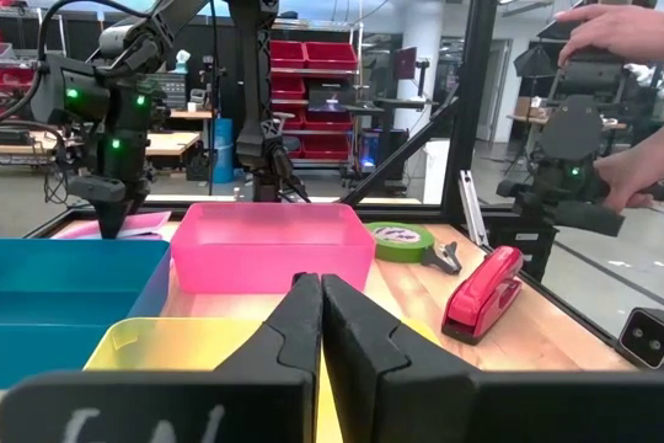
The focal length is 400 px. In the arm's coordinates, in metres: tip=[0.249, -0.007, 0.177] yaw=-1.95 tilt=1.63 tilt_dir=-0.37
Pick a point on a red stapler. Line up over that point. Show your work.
Red stapler: at (483, 297)
Going straight down, the gripper lands: below the picture
Offset right in the picture ~ 0.200 m
Offset up in the picture ~ 0.279 m
Picture right, in the arm's axes = (cos(yaw), sin(yaw)) = (cos(-1.95), sin(-1.95)) = (-0.370, -0.929)
Picture up, in the arm's axes = (-sin(yaw), cos(yaw)) = (0.929, -0.370)
Move = offset right * picture right + offset up * picture up = 0.200 * (-0.370, -0.929) + 0.279 * (0.929, -0.370) = (0.185, -0.289) m
Goal = tip + move = (0.249, -0.007) + (0.185, -0.289) = (0.434, -0.296) m
Length of the move = sqrt(0.185**2 + (-0.289)**2) = 0.343 m
Lined up before moving (within 0.02 m)? 0.343 >= 0.02, so no
